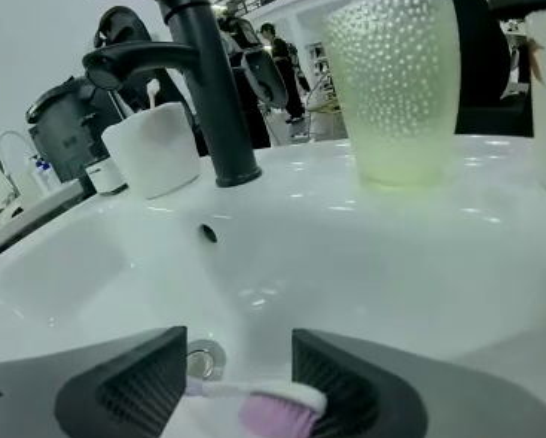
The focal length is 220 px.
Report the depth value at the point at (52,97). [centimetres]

78.2 centimetres

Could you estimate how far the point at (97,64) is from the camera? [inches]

3.5 inches

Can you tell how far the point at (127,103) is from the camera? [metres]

0.926 metres

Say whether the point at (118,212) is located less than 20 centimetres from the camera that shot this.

no

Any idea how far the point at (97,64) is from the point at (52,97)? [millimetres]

1409 millimetres

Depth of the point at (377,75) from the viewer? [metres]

0.111 metres

